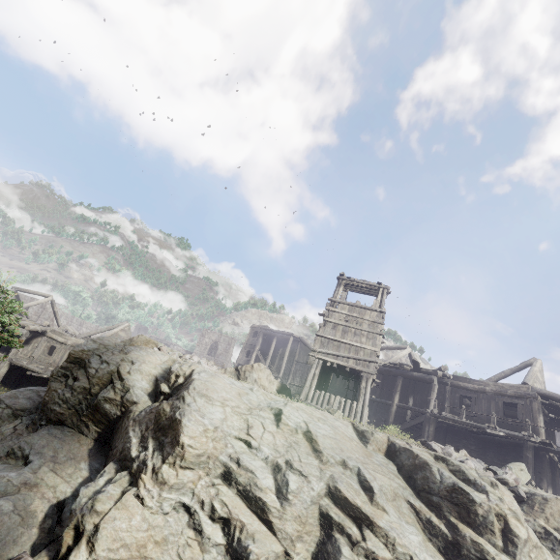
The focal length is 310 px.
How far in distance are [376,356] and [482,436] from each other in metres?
7.78

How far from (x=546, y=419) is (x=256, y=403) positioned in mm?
21234

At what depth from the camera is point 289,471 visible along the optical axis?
27.3ft

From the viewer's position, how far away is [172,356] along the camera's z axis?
1409cm

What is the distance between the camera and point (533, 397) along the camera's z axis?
61.1 feet

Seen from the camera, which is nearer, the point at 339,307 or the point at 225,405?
the point at 225,405

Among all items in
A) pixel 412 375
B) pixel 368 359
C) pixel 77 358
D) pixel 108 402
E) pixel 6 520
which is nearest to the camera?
pixel 6 520

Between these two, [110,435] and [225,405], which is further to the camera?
[110,435]

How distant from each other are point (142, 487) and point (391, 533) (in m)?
6.36

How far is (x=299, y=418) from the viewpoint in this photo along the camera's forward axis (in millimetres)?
10216

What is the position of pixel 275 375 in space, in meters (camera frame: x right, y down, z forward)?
(-0.64, 11.84, 36.89)

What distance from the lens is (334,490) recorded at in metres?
8.30

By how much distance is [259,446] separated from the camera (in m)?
8.87

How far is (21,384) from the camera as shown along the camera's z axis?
25177 millimetres

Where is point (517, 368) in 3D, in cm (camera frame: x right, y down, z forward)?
(1718, 657, 2283)

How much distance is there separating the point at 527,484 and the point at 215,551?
15.1 m

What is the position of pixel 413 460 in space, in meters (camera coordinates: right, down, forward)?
(4.35, 6.01, 10.13)

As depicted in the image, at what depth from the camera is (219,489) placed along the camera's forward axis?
26.0 feet

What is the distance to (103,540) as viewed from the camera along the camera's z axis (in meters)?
6.53

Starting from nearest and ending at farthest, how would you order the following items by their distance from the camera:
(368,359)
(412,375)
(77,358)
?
1. (77,358)
2. (368,359)
3. (412,375)

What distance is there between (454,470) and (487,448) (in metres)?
12.1

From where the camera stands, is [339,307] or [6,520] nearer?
[6,520]

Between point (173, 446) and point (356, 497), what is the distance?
5.10 m
